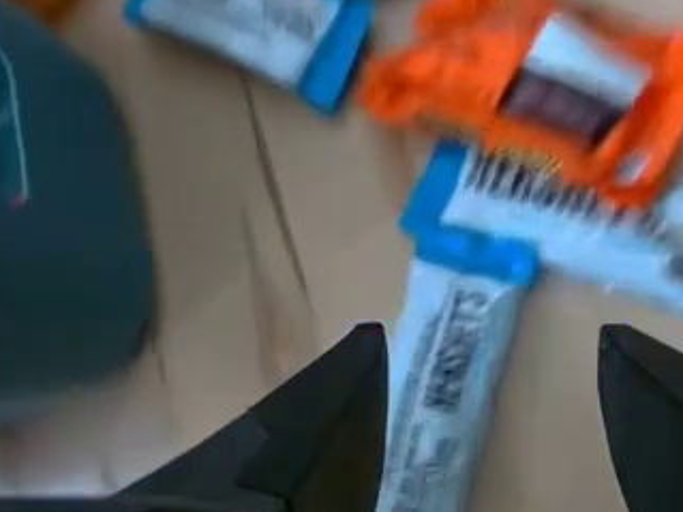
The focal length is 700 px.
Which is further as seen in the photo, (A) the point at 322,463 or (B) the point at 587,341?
(B) the point at 587,341

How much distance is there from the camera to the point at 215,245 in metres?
0.226

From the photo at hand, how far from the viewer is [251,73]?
0.230 m

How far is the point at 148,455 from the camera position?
8.85 inches

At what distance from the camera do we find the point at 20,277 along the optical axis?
0.177 metres

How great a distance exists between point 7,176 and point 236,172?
0.212 ft

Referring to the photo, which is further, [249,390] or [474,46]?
[249,390]

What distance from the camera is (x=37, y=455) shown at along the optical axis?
9.66 inches

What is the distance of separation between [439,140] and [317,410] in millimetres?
128

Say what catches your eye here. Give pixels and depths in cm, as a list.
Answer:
- blue-and-white candy [444,401]: 16.9 cm

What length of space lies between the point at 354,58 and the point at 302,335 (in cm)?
8.3

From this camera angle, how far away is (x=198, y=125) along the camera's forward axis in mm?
238

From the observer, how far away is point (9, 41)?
0.657ft

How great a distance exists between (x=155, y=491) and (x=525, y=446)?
130 mm

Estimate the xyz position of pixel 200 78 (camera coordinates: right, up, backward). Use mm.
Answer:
(-47, 60, -240)

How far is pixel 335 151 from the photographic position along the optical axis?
21.1cm

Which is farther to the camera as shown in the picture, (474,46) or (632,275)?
(474,46)

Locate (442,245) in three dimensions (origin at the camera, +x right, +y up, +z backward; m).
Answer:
(0.027, 0.003, -0.181)
